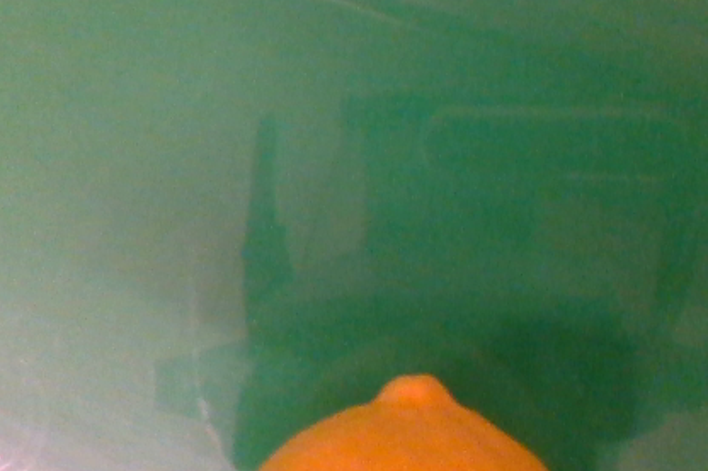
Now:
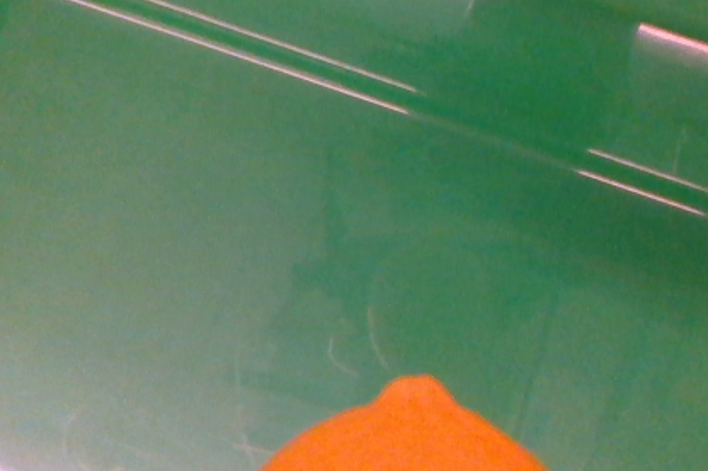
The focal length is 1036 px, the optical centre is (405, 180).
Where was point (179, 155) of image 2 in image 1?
out of view
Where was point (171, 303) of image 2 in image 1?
[77, 175]
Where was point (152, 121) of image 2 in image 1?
out of view
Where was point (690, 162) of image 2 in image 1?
out of view
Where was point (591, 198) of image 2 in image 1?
out of view
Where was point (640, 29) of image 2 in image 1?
out of view
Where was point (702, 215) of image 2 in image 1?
out of view
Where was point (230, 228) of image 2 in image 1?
[179, 46]
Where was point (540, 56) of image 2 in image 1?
out of view
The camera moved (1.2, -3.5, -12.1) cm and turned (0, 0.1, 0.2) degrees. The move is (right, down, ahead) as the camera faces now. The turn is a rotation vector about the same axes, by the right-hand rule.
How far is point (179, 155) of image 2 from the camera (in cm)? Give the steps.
Match in image 1: out of view, so can't triangulate
Depth by eye ≈ 29.0 cm
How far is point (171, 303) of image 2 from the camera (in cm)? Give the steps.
Match in image 1: (77, 175)
Lens distortion: small
Corrected for the turn = (77, 175) rotated by (0, -0.1, -0.2) degrees = (75, 176)
Shift in y = 176 − 303 = -127 px
Pixels from centre = 176 − 180 = -4 px
Depth = (focal length × move down − pixels from centre × move ahead) / shift = (1036 × (-3.5) − (-4) × (-12.1)) / (-127) = (-3626 − 48.4) / (-127) = -3674.4 / (-127) = 28.9 cm
